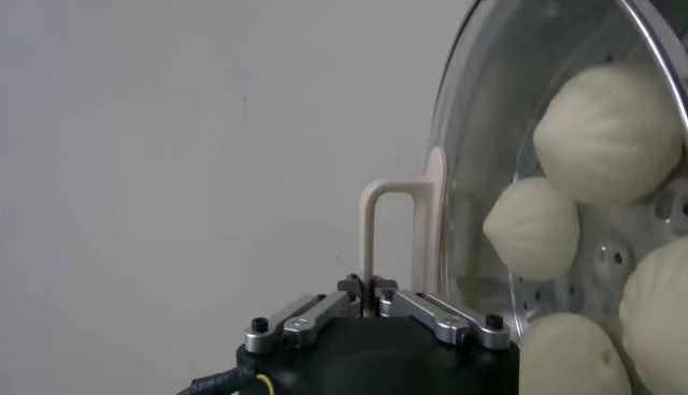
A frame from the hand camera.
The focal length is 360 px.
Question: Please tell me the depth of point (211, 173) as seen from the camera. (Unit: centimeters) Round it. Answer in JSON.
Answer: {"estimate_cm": 52}

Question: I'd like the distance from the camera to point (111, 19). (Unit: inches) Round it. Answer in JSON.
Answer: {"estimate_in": 20}

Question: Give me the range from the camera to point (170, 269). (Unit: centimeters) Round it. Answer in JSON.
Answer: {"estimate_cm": 53}

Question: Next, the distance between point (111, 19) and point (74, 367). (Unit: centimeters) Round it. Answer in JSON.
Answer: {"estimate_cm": 53}

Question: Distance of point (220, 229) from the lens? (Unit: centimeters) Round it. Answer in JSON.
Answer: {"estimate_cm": 52}

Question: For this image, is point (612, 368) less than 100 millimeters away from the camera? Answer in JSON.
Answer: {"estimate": false}

